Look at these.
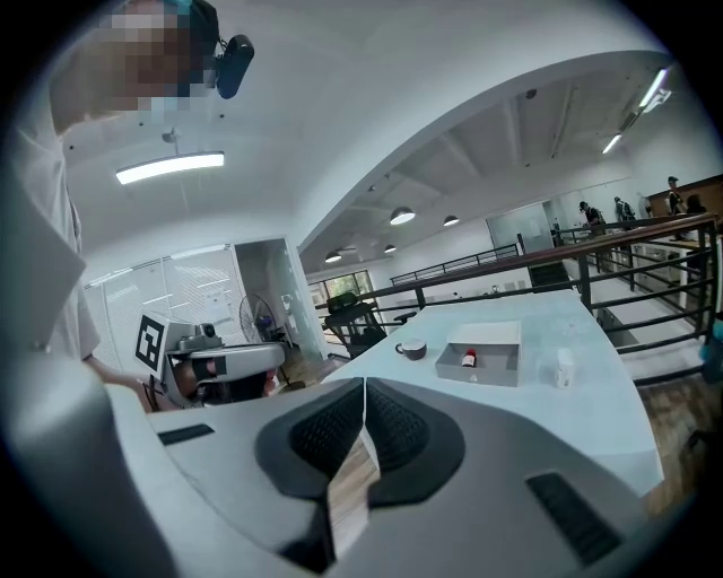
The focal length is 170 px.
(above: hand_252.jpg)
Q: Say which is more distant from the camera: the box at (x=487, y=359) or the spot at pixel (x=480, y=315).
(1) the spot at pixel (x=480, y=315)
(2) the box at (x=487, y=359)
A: (1) the spot at pixel (x=480, y=315)
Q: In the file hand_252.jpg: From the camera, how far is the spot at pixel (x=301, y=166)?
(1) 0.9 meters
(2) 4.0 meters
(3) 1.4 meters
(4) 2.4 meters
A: (4) 2.4 meters
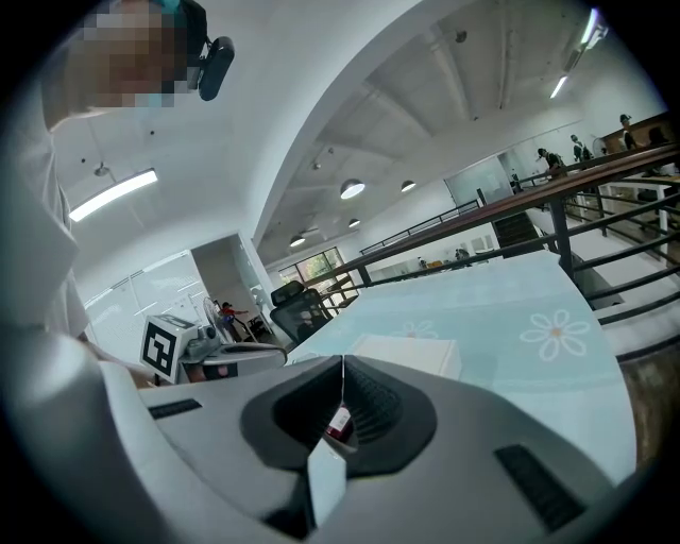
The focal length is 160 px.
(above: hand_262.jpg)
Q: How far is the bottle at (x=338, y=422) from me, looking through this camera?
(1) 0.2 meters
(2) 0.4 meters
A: (1) 0.2 meters
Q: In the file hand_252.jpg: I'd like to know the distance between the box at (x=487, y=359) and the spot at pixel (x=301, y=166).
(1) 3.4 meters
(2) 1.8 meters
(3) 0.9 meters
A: (1) 3.4 meters
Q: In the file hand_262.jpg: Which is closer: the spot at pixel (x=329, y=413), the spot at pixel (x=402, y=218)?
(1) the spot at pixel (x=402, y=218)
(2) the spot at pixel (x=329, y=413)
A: (2) the spot at pixel (x=329, y=413)
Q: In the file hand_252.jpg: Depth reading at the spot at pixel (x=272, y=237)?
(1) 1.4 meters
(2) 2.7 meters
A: (2) 2.7 meters
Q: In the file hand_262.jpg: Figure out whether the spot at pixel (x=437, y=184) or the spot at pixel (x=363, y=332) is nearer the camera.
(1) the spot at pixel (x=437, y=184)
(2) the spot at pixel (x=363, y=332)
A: (2) the spot at pixel (x=363, y=332)
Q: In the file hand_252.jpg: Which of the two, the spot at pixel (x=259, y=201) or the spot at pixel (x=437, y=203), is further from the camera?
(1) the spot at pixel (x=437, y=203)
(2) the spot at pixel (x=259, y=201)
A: (1) the spot at pixel (x=437, y=203)
